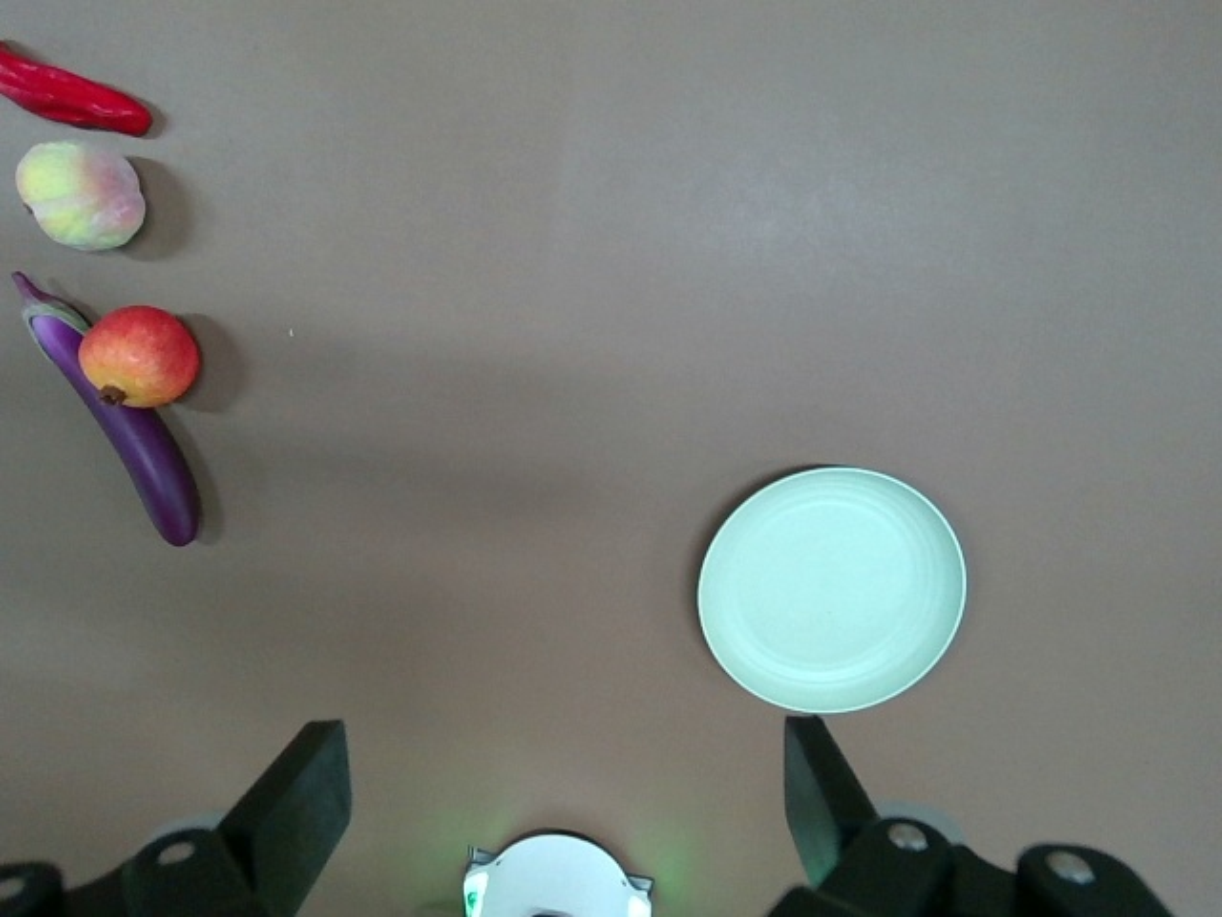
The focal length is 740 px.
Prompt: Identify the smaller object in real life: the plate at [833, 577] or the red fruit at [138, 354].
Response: The red fruit.

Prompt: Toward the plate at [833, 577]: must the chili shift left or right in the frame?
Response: Right.

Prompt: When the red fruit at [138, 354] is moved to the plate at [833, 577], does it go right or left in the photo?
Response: Right.

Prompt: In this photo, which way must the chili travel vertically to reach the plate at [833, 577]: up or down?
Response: Down.

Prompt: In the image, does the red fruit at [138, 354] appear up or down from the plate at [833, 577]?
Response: Up.

